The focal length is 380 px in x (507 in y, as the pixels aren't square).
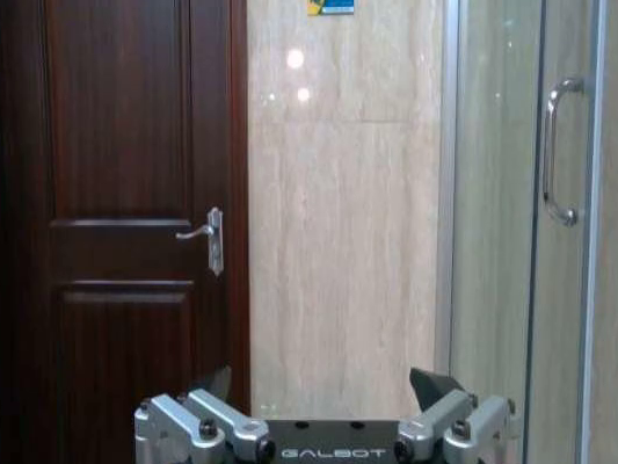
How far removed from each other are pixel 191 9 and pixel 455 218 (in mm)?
859

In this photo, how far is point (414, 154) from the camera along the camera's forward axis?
1013 millimetres

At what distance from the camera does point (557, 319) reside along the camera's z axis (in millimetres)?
575

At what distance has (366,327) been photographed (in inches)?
40.51

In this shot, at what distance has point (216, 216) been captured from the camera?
3.671 feet

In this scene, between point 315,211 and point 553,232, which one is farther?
point 315,211

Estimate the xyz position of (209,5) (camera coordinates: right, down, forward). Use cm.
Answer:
(-28.8, -49.1, 110.7)

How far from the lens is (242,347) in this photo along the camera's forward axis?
1.02 m

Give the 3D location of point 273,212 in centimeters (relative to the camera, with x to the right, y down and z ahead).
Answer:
(-9.7, -3.8, 102.5)

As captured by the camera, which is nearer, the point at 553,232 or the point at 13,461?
the point at 553,232

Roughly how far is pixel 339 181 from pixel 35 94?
0.92 meters

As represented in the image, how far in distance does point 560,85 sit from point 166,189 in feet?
3.20

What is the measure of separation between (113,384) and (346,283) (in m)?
0.77

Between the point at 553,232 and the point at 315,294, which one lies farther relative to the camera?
the point at 315,294

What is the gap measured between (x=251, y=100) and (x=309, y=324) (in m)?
0.48

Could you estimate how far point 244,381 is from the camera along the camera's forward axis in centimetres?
102.0

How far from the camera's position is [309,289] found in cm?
103.1

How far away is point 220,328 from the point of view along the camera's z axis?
1139 mm

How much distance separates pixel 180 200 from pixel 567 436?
1003 mm

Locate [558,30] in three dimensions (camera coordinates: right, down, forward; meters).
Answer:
(0.381, -0.230, 0.592)

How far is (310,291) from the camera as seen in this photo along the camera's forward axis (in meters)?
1.03
